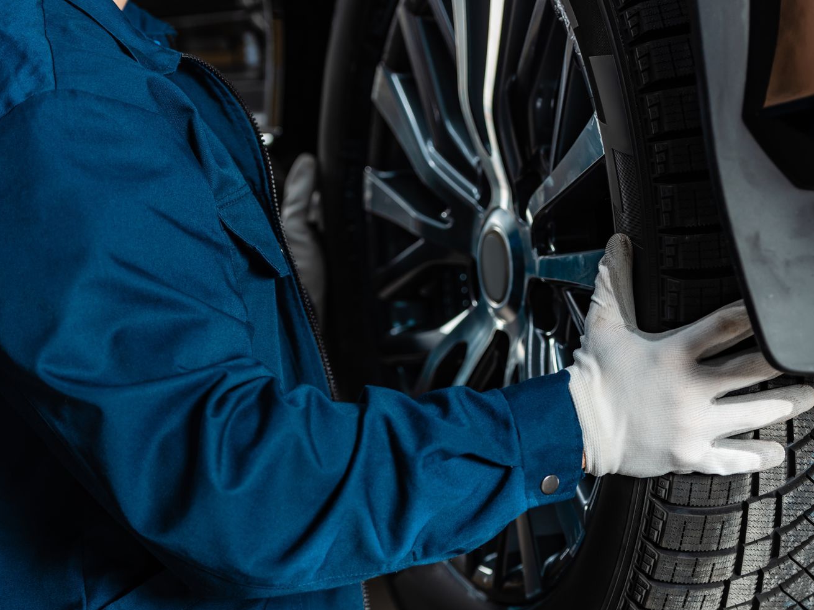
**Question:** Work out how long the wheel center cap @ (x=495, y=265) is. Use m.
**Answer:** approximately 0.07 m

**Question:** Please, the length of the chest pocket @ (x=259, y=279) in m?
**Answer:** approximately 0.14 m

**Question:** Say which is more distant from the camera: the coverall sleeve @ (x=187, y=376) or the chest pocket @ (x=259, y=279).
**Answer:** the chest pocket

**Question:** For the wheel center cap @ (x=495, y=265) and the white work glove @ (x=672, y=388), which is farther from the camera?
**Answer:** the wheel center cap

